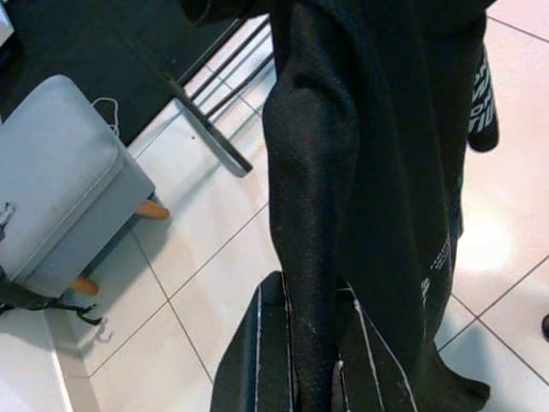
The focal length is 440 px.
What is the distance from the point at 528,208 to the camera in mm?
898

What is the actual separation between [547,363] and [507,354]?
6.4 centimetres

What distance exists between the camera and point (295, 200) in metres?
0.090

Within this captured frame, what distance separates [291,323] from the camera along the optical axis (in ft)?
0.255

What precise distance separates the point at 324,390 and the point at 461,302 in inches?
36.24

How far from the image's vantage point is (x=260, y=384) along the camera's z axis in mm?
66

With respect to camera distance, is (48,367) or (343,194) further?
(48,367)

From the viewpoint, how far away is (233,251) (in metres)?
1.150

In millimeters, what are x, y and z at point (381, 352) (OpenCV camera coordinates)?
(19, 25, 74)

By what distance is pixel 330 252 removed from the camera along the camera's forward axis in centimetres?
8.3

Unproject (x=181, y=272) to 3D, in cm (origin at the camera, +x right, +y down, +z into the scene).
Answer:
(-26.1, 18.6, 119.5)

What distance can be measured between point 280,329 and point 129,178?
3.618 feet

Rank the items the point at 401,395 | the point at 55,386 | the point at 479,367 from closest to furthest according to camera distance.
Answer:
the point at 401,395, the point at 479,367, the point at 55,386

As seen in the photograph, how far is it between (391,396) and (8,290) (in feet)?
3.775

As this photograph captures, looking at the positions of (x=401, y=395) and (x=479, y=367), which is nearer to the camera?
(x=401, y=395)

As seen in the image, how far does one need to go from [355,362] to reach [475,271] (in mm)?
929

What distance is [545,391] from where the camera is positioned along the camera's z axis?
75.2 cm

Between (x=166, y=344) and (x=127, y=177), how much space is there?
44.7cm

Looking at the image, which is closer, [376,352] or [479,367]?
[376,352]

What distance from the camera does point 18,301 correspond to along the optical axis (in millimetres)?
1022

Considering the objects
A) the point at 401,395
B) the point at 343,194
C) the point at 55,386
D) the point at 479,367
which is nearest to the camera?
the point at 401,395

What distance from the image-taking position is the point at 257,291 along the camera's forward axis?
0.309 feet

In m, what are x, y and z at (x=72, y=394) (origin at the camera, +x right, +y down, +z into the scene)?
(-0.536, 0.499, 1.110)
